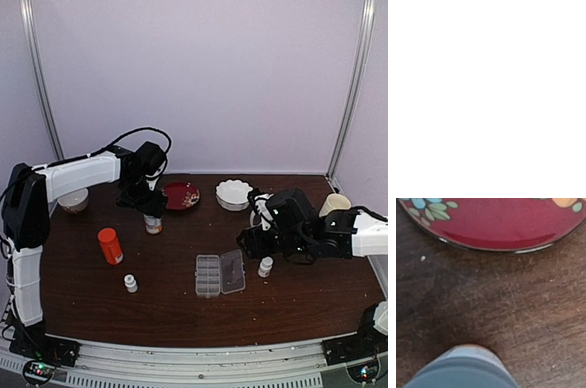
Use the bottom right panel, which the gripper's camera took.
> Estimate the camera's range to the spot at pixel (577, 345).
187 millimetres
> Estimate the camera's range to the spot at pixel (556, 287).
192 millimetres
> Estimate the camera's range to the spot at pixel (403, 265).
188 millimetres
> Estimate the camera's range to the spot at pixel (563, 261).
194 millimetres
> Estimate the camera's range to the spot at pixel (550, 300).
190 millimetres
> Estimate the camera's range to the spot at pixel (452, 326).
184 millimetres
